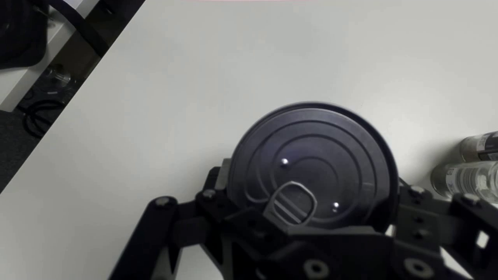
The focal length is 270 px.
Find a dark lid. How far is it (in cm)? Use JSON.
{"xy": [312, 147], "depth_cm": 13.8}
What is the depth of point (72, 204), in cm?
39.4
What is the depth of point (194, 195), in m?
0.373
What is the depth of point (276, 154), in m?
0.140
